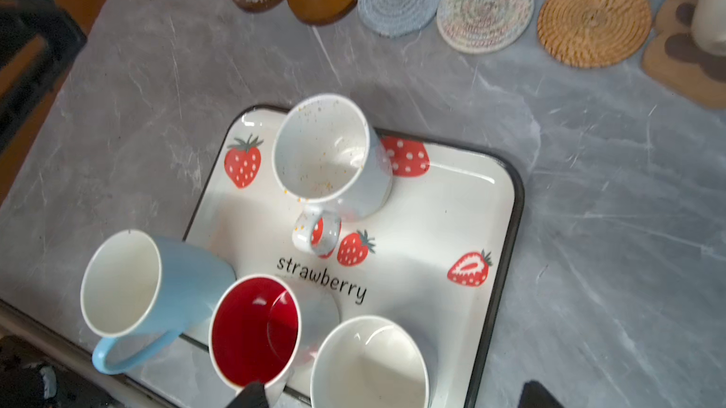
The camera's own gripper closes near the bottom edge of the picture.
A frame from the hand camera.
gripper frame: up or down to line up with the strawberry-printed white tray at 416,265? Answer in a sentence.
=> In the gripper's own frame, pointing straight at the strawberry-printed white tray at 416,265 requires the gripper to move down.
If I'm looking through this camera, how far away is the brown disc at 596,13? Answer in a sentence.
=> Measured from the camera, the brown disc at 596,13 is 33.5 centimeters away.
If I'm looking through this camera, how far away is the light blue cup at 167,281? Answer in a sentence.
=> Measured from the camera, the light blue cup at 167,281 is 26.7 centimeters away.
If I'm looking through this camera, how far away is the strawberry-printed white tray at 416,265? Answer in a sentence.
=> Measured from the camera, the strawberry-printed white tray at 416,265 is 31.9 centimeters away.
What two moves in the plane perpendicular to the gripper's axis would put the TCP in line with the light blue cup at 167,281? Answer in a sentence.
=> Aligning the claw with the light blue cup at 167,281 in gripper coordinates takes 19.0 centimeters left and 7.8 centimeters down.
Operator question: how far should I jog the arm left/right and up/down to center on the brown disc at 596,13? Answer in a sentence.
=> Along its own axes, the gripper should go toward the brown disc at 596,13 by 21.3 centimeters right and 11.5 centimeters up.
